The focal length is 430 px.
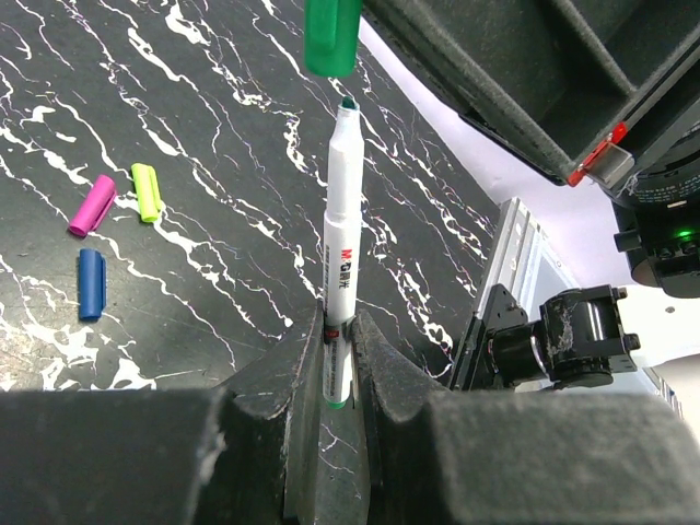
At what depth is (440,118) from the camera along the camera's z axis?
62.0 cm

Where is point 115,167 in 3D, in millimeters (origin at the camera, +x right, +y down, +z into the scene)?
(-157, -67, 295)

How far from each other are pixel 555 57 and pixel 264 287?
0.269 metres

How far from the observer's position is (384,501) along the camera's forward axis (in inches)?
2.56

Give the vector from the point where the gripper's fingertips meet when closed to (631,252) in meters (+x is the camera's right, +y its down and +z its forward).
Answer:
(0.160, -0.026, 0.083)

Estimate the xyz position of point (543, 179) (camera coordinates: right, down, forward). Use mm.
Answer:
(299, -127, 636)

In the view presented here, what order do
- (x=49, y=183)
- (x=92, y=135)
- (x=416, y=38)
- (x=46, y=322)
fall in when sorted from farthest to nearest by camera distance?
(x=92, y=135), (x=49, y=183), (x=46, y=322), (x=416, y=38)

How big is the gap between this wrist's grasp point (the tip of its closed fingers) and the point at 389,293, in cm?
27.9

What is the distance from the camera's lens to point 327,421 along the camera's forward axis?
331mm

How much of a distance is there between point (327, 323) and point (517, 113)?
0.269ft

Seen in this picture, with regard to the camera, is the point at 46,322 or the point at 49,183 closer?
the point at 46,322

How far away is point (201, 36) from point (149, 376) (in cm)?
30.2

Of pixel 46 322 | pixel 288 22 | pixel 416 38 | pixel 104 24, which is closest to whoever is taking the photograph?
pixel 416 38

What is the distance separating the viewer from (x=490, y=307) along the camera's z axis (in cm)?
51.3

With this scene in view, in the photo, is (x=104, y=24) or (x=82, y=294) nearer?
(x=82, y=294)

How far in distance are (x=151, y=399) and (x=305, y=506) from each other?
0.250 feet

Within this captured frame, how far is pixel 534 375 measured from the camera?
443mm

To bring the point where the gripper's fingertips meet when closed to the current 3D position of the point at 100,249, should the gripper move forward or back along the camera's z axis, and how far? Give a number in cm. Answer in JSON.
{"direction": "forward", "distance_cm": 12.1}

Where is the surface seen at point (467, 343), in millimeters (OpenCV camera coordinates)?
(137, 86, 470)

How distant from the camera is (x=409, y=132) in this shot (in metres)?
0.552

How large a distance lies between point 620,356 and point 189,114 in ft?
1.371

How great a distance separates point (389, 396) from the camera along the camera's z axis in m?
0.076

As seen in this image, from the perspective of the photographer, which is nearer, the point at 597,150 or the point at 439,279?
the point at 597,150

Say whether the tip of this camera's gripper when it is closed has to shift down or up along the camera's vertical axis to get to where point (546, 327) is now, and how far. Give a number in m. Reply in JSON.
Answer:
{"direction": "down", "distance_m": 0.043}

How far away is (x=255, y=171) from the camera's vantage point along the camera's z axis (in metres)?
0.371

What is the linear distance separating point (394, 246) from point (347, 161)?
1.182 feet

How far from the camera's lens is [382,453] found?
5.0 cm
